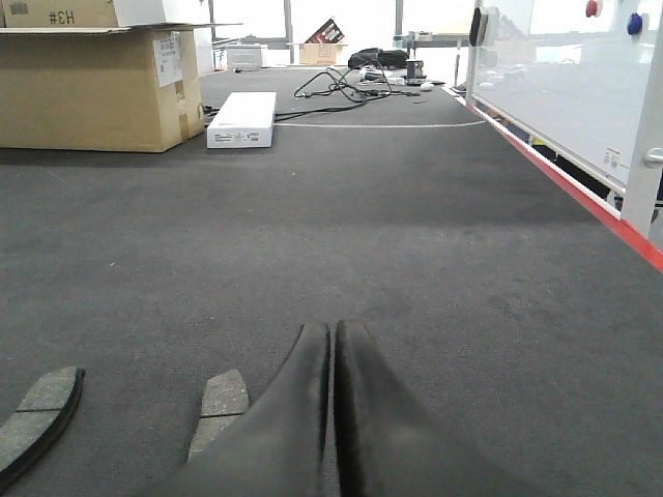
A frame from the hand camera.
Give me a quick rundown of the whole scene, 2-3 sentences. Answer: A dark, mostly empty work surface stretches away from the camera, with dark gripper fingers at the bottom and two grey pieces at the lower left. Cardboard boxes and a flat white box sit toward the back left, with tangled black cables and other clutter further back. A whiteboard with a few magnets stands along the right side, near a red strip on the surface's edge.
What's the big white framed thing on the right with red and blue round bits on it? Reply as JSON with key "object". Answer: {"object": "whiteboard"}
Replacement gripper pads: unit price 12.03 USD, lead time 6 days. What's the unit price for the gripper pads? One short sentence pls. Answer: The unit price is 12.03 USD.
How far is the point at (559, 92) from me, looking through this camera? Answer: 40.1 inches
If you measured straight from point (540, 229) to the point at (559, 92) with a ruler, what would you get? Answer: 18.0 inches
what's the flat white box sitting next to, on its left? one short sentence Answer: It is next to a brown cardboard box.
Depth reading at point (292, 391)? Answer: 3.3 inches
